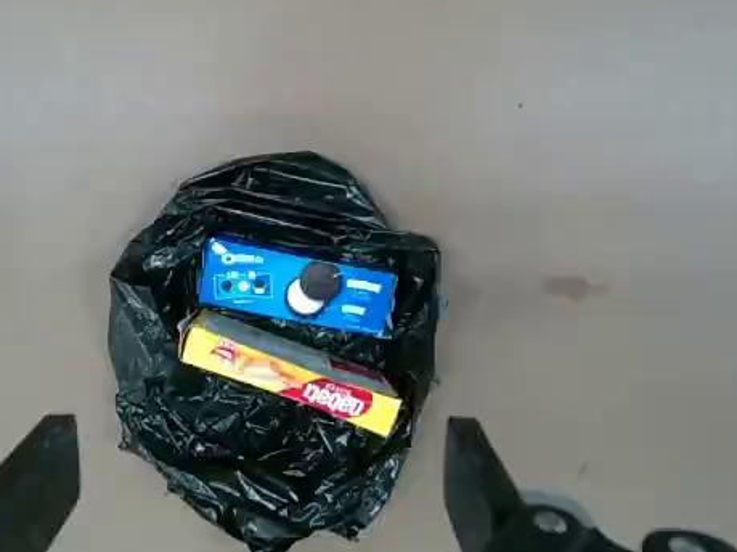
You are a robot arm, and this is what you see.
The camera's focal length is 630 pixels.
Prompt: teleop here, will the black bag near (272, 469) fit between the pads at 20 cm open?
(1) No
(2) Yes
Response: (1) No

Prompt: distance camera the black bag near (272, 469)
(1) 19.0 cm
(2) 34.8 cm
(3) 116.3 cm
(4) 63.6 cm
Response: (4) 63.6 cm

